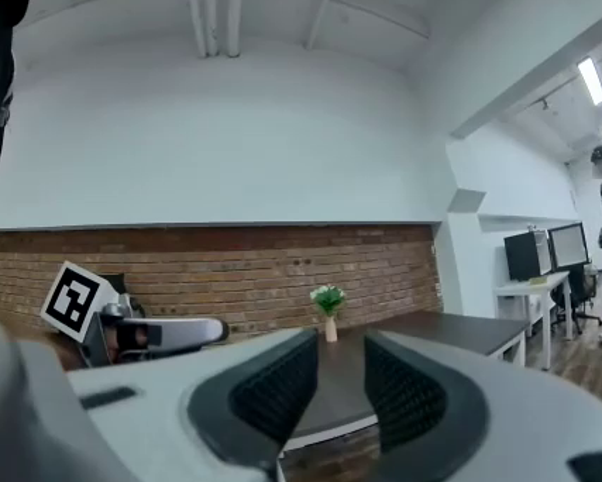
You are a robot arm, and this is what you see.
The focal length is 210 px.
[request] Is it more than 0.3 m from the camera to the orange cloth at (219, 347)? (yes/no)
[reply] This photo doesn't show any orange cloth.
[request] what is the distance from camera to the spot at (423, 214) minus the distance to the spot at (161, 189)
Reply in plain English.
[reply] Relative to the spot at (161, 189), the spot at (423, 214) is further back by 0.30 m.
[request] depth of the spot at (482, 217) relative to the spot at (154, 285), how much more
Reply in plain English.
[reply] Relative to the camera, the spot at (482, 217) is deeper than the spot at (154, 285) by 0.44 m.
[request] At which pixel can you see any table, and how far away, in m?
[reply] (468, 330), 0.78 m
